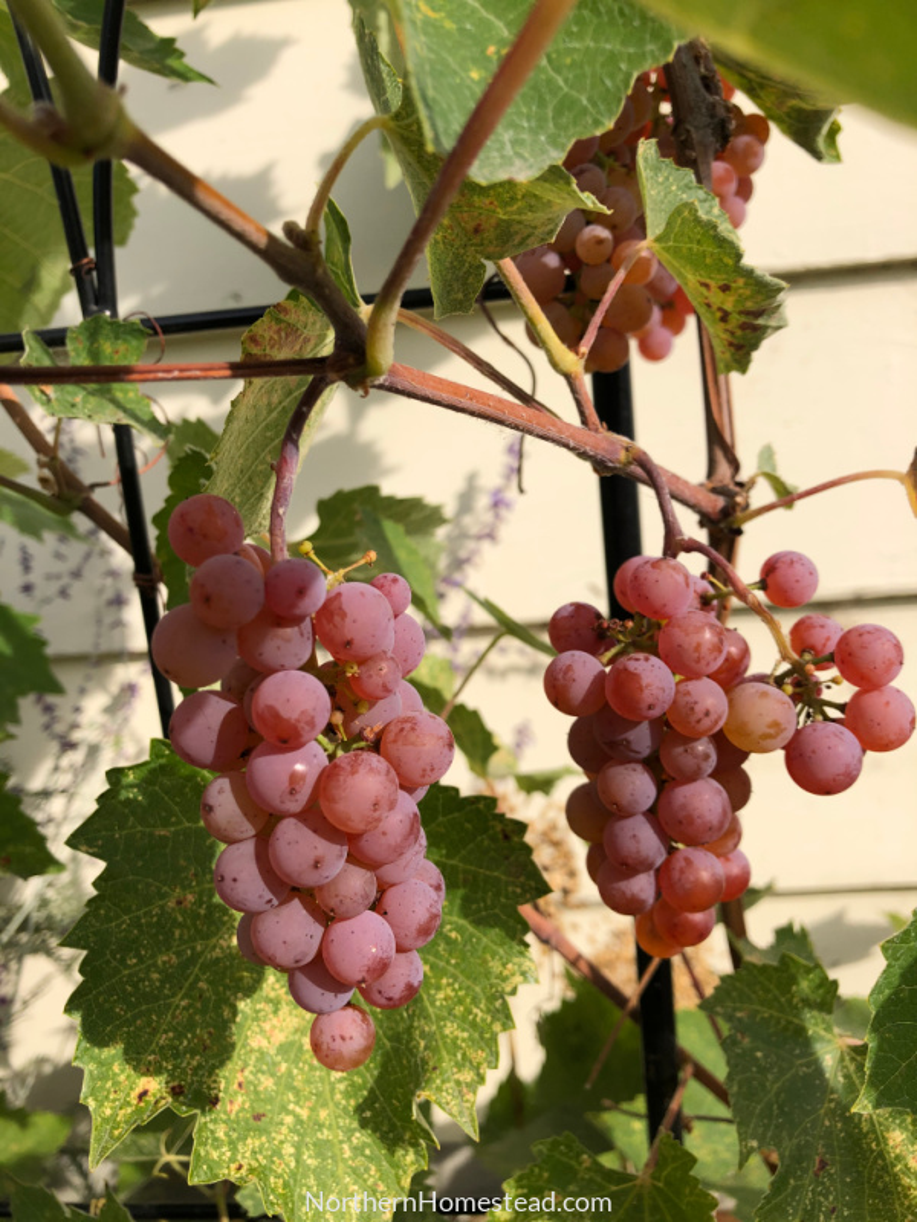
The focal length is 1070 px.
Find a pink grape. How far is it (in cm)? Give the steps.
Location: (191, 648)
Edges: (156, 627), (226, 671)
Size in the image = √((226 - 156)² + (671 - 627)²) = 83 px
Real size ≈ 1.6 cm
Distance = focal length × real size / size in the image = 1070 × 1.6 / 83 = 20.6 cm
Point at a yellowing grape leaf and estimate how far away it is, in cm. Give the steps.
Location: (708, 260)
Edges: (641, 141), (757, 349)
Size in the image = √((757 - 641)² + (349 - 141)²) = 238 px
Real size ≈ 6.0 cm
Distance = focal length × real size / size in the image = 1070 × 6.0 / 238 = 27.0 cm
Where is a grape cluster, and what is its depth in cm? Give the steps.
Location: (307, 769)
Edges: (220, 498), (367, 1057)
Size in the image = √((367 - 220)² + (1057 - 498)²) = 578 px
Real size ≈ 11.8 cm
Distance = focal length × real size / size in the image = 1070 × 11.8 / 578 = 21.8 cm
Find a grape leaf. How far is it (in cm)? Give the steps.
Location: (249, 1013)
Edges: (84, 967), (506, 1027)
Size in the image = √((506 - 84)² + (1027 - 967)²) = 426 px
Real size ≈ 11.1 cm
Distance = focal length × real size / size in the image = 1070 × 11.1 / 426 = 27.9 cm
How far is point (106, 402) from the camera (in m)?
0.216
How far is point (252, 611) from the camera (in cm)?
20.1
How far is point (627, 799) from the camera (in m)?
0.263
